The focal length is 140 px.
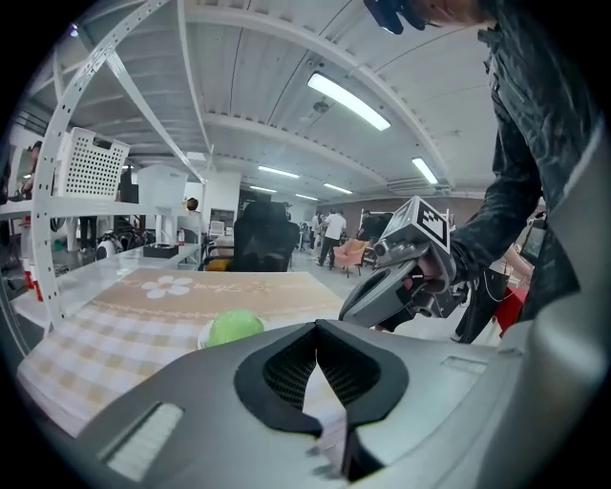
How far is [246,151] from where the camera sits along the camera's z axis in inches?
133.36

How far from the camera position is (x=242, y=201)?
4.923 m

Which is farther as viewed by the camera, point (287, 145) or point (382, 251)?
point (287, 145)

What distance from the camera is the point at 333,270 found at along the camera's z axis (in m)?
3.715

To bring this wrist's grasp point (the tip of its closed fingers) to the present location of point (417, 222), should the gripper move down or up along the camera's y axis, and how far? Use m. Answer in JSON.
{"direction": "up", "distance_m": 0.080}

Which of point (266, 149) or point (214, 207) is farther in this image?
point (214, 207)

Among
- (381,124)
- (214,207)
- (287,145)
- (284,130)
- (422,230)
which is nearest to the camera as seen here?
(422,230)

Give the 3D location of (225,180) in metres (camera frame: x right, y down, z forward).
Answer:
(-2.910, -2.323, 4.420)

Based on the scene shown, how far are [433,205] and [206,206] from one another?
23.405 ft

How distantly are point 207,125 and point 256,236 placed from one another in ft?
10.694

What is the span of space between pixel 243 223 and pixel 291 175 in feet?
12.718

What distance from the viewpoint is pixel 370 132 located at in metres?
2.149

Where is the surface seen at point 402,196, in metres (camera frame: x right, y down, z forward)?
(3.024, -1.594, 4.022)

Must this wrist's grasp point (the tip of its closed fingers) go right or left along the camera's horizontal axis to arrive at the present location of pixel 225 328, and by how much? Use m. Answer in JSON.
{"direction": "left", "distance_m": 0.146}

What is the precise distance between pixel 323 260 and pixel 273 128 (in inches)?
132.27

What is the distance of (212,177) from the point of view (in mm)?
4201

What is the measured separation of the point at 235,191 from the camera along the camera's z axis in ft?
15.150

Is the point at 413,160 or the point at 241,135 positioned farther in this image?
the point at 241,135

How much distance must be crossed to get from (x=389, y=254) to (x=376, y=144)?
337.6 centimetres

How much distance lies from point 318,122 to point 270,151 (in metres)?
1.700

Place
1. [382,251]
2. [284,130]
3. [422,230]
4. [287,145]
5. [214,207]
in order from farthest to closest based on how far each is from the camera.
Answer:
[214,207], [287,145], [284,130], [382,251], [422,230]

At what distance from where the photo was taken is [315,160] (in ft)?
11.915

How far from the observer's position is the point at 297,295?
1.585 feet

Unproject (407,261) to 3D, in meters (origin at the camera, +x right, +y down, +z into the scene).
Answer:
(0.114, 0.018, 0.147)

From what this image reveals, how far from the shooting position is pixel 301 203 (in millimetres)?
5134

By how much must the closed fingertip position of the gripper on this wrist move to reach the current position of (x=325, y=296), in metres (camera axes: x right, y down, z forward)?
(0.053, 0.131, 0.393)

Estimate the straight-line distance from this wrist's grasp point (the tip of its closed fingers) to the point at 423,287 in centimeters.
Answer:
14.0
